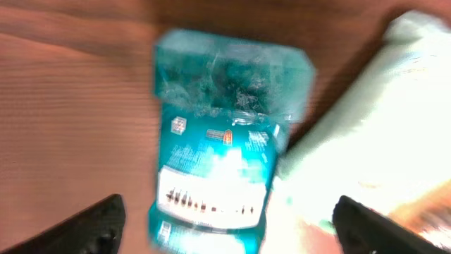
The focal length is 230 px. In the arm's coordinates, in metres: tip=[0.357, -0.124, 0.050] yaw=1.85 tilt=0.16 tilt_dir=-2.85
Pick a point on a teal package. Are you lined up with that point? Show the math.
Teal package: pixel (218, 147)
Spot straight below the gripper: (225, 179)
Offset right in the picture ≈ -0.003 m
Offset up in the picture ≈ 0.018 m
Picture right, in the arm's axes = (cos(yaw), sin(yaw)) = (cos(1.85), sin(1.85)) = (-0.276, 0.961)
Picture up, in the arm's axes = (-sin(yaw), cos(yaw)) = (-0.961, -0.276)
Move = offset right × picture right + offset up × picture up = -0.003 × (-0.276, 0.961) + 0.018 × (-0.961, -0.276) = (-0.016, -0.008) m
Goal = tip + move = (0.357, -0.124) + (-0.016, -0.008) = (0.341, -0.132) m
Length of the move = √((-0.016)² + (-0.008)²) = 0.018 m
Lined up (within 0.02 m)? 0.018 < 0.02, so yes
